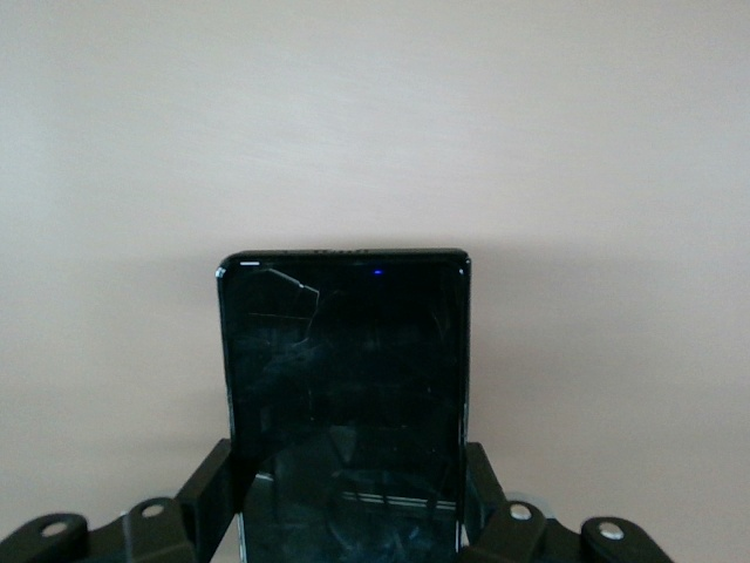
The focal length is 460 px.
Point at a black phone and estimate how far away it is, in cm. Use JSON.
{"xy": [347, 343], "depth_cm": 12.5}
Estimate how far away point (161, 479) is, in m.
0.245
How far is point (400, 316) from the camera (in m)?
0.123
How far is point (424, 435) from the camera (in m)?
0.127
